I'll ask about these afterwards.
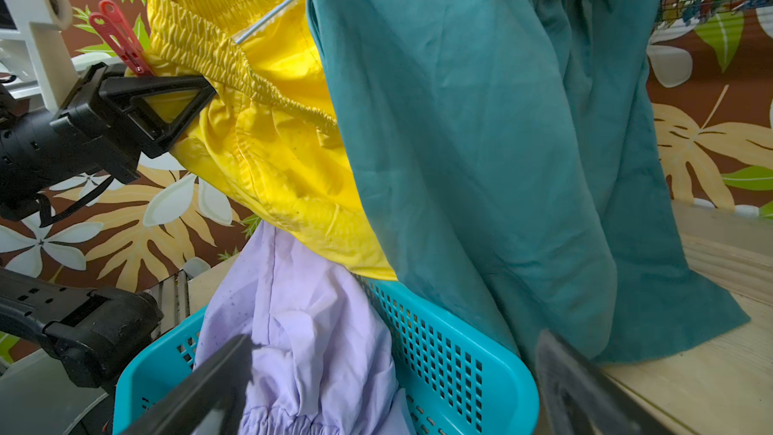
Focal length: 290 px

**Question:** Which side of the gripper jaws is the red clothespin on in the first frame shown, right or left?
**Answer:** left

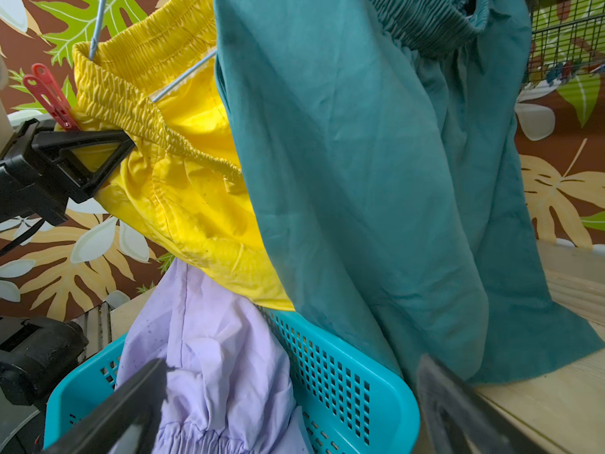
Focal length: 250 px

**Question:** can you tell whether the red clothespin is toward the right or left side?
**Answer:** left

